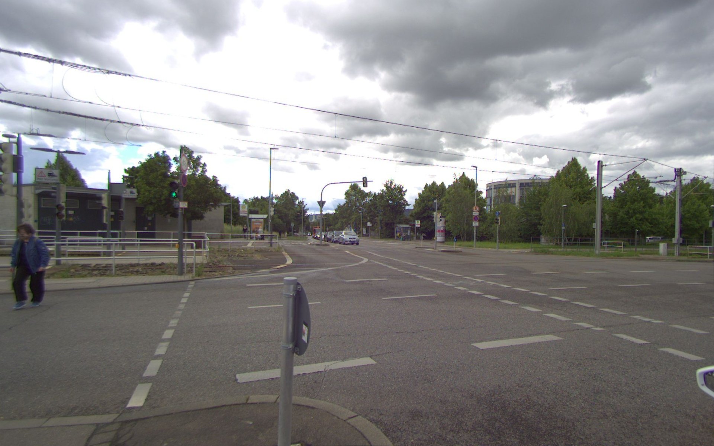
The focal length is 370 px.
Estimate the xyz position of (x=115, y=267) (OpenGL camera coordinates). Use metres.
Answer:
(-8.88, -1.47, -13.28)

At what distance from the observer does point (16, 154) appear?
33.8 feet

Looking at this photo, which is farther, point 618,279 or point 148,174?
point 148,174

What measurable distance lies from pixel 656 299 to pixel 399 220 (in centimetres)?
6157

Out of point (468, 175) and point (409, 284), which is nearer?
point (409, 284)

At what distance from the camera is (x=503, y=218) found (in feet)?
156

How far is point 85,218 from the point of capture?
26.5 metres

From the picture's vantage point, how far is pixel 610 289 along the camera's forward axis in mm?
10169

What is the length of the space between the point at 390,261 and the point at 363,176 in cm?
1896

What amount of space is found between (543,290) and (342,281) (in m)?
5.54

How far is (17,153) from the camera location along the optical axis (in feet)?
33.8

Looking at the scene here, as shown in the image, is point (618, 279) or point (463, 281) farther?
point (618, 279)

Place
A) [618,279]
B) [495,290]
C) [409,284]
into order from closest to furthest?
[495,290]
[409,284]
[618,279]

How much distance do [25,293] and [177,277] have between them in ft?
12.9

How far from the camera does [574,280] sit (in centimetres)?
1204

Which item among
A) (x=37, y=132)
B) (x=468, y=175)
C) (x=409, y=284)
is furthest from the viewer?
(x=468, y=175)

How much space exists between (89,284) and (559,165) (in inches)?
2480

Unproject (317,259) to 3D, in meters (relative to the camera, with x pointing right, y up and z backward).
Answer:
(-2.00, -1.55, -17.30)

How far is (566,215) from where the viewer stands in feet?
150

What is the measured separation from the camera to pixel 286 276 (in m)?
11.8

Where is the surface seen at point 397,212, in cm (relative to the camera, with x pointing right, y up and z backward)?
(733, 247, -7130)

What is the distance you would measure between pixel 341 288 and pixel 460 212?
4865 cm

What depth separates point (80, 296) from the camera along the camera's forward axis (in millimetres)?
7657
